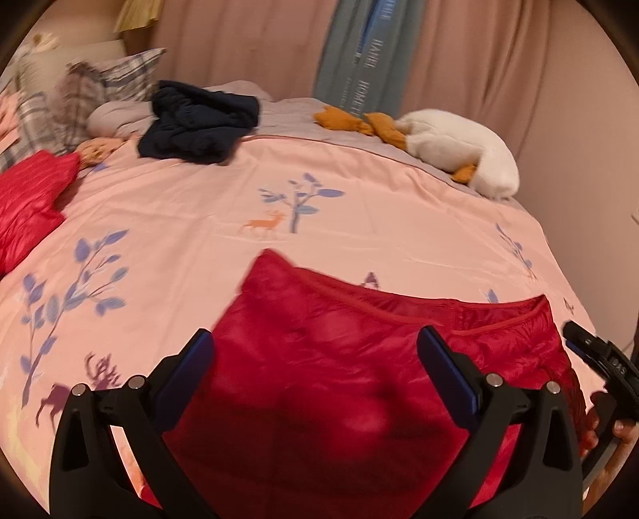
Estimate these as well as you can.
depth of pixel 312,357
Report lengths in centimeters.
It's 15.2 centimeters away.
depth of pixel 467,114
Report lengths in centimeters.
It's 99.9 centimeters away.
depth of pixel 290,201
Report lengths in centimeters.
It's 42.2 centimeters away.
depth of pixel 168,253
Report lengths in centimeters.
It's 27.0 centimeters away.
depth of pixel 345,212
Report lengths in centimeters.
It's 43.5 centimeters away.
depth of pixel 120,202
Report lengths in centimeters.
It's 32.0 centimeters away.
